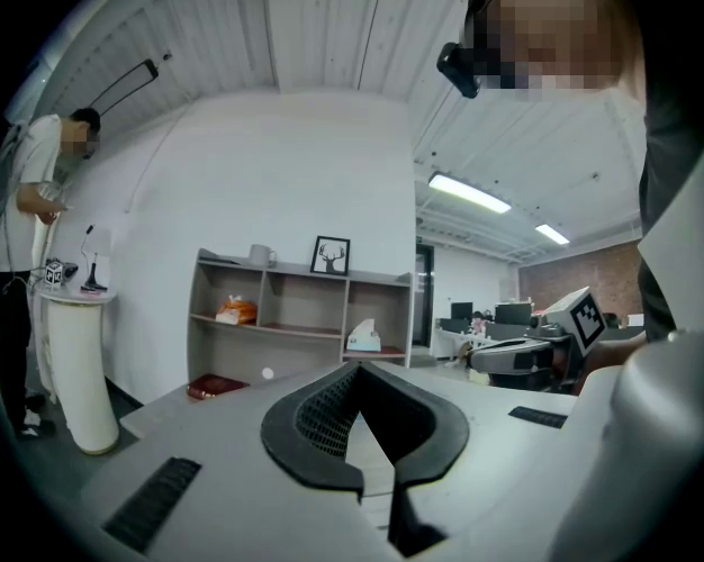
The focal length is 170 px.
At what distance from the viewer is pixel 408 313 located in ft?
2.121

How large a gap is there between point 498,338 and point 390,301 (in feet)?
7.687

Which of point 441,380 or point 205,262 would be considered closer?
point 441,380

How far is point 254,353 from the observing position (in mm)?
661

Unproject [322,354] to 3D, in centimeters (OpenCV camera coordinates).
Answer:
(-13.0, 32.1, 70.1)

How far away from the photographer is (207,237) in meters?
0.690

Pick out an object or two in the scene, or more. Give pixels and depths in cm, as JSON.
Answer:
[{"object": "orange pack", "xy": [233, 313], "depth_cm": 53.7}, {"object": "white box", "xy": [362, 337], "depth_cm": 65.4}]

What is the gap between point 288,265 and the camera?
729 mm

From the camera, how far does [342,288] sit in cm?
74.9

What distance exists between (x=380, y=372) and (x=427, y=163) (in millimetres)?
2422

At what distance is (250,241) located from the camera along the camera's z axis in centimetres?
72.0

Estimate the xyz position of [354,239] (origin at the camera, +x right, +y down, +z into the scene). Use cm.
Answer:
(1.3, -19.4, 78.6)

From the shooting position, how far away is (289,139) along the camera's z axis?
2.691 feet

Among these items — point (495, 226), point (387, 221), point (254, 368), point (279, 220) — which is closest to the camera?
point (254, 368)

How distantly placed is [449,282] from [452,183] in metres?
2.679

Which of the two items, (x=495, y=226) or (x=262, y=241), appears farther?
(x=495, y=226)

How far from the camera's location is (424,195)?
2258mm

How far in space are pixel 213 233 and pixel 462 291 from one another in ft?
14.664
